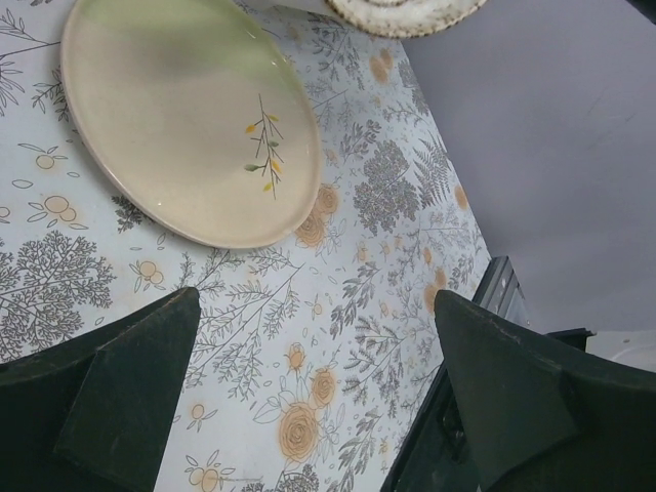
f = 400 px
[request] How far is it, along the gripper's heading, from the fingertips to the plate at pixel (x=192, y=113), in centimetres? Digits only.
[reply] 17.7
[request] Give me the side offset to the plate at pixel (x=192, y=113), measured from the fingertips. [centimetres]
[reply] left 9.2
